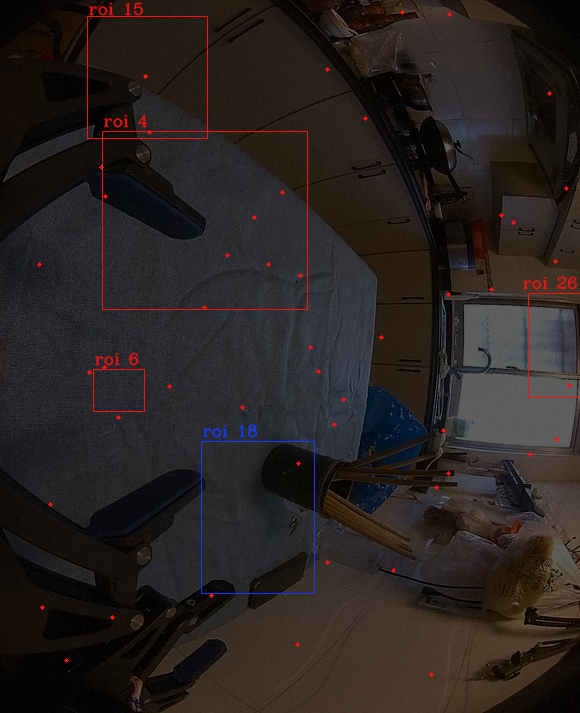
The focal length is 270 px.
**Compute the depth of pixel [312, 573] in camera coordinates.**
about 0.598 meters

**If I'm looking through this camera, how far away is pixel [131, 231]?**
about 0.190 meters

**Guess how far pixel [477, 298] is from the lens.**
about 1.716 meters

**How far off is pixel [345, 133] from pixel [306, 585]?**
about 1.444 meters

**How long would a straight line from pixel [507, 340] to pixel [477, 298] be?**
about 0.414 meters

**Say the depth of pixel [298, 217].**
about 0.371 meters

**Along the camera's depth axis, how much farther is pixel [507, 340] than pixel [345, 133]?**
about 0.852 meters

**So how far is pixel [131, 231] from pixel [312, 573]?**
about 0.864 meters

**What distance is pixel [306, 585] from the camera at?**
about 0.539 meters

